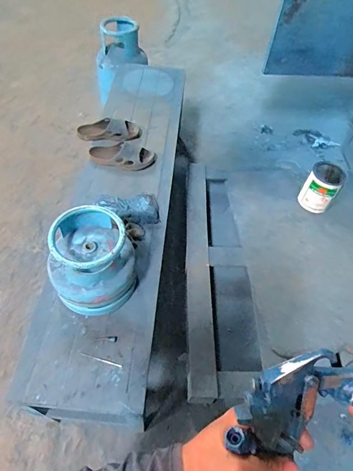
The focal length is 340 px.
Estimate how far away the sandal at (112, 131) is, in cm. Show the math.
Edges: (76, 129), (141, 130)
Actual size ≈ 28.4 cm
Size in pixels = sqrt((141 - 76)^2 + (130 - 129)^2) = 65 px
Distance from the camera = focal length * actual size / size in pixels = 340 * 28.4 / 65 = 148.6 cm
